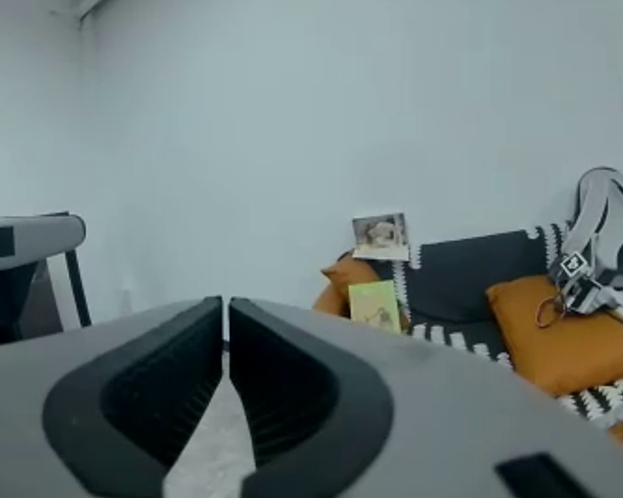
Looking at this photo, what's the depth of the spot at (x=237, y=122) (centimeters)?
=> 129.6
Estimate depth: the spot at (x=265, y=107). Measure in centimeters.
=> 123.3
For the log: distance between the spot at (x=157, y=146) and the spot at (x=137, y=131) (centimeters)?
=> 24.6
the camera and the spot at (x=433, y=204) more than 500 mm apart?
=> Yep.
